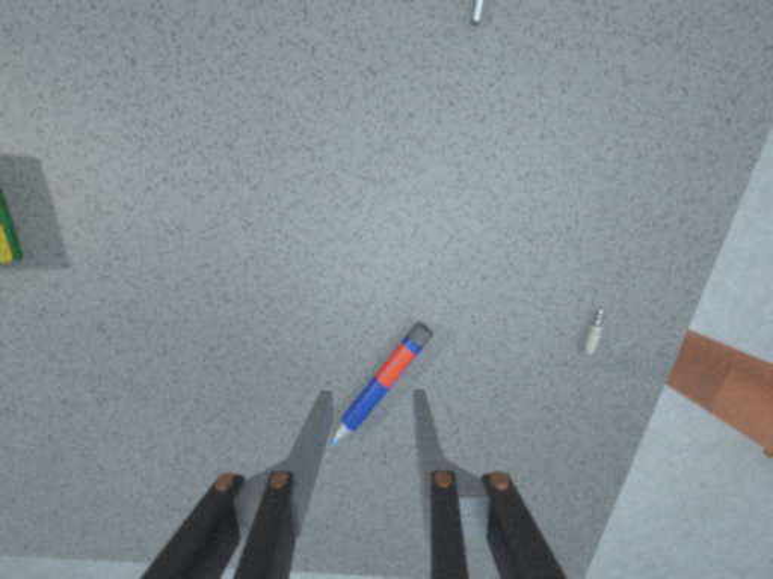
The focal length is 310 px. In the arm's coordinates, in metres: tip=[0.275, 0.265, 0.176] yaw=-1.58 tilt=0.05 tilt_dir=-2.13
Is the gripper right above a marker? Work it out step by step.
Marker: pixel (384, 379)
Going straight down, the gripper lands at: (375, 311)
Error right in the picture ≈ 0.005 m
Error up in the picture ≈ -0.051 m
Picture right, in the arm's axes = (cos(yaw), sin(yaw)) = (cos(-1.58), sin(-1.58)) = (-0.009, -1.000)
Picture up, in the arm's axes = (-sin(yaw), cos(yaw)) = (1.000, -0.009)
Move = error right · picture right + error up · picture up = 0.005 · (-0.009, -1.000) + (-0.051) · (1.000, -0.009) = (-0.051, -0.005) m
Target = tip + move = (0.275, 0.265) + (-0.051, -0.005) = (0.224, 0.260) m
Length of the move = √((-0.051)² + (-0.005)²) = 0.051 m
Lined up (within 0.02 m)? 0.051 ≥ 0.02, so no
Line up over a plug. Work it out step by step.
Plug: pixel (594, 333)
Going straight down, the gripper lands at: (375, 311)
Error right in the picture ≈ 0.172 m
Error up in the picture ≈ -0.022 m
Picture right, in the arm's axes = (cos(yaw), sin(yaw)) = (cos(-1.58), sin(-1.58)) = (-0.009, -1.000)
Picture up, in the arm's axes = (-sin(yaw), cos(yaw)) = (1.000, -0.009)
Move = error right · picture right + error up · picture up = 0.172 · (-0.009, -1.000) + (-0.022) · (1.000, -0.009) = (-0.024, -0.172) m
Target = tip + move = (0.275, 0.265) + (-0.024, -0.172) = (0.251, 0.093) m
Length of the move = √((-0.024)² + (-0.172)²) = 0.174 m
Already lined up (within 0.02 m)? 0.174 ≥ 0.02, so no
